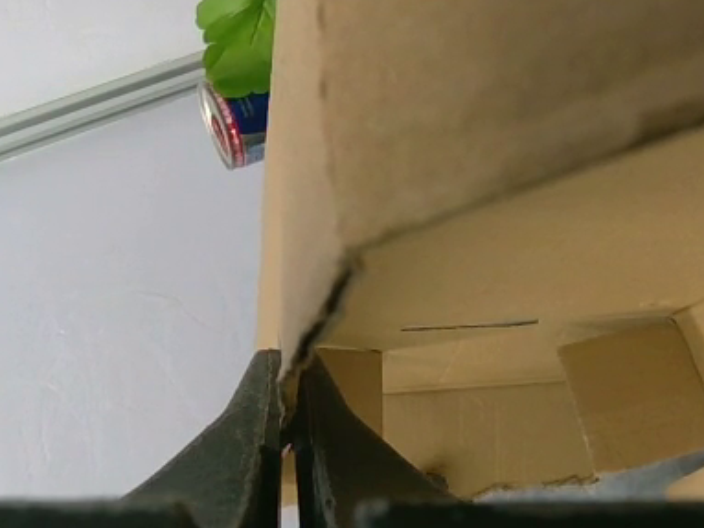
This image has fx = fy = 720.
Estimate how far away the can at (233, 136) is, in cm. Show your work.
Actual size ≈ 3.8 cm
Endpoints: (233, 100), (233, 168)
Size in pixels = 168 - 100 = 68 px
Depth = focal length · actual size / size in pixels = 720 · 3.8 / 68 = 40.2 cm
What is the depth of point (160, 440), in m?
0.690
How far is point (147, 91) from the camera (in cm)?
76.2
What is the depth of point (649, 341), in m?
0.298
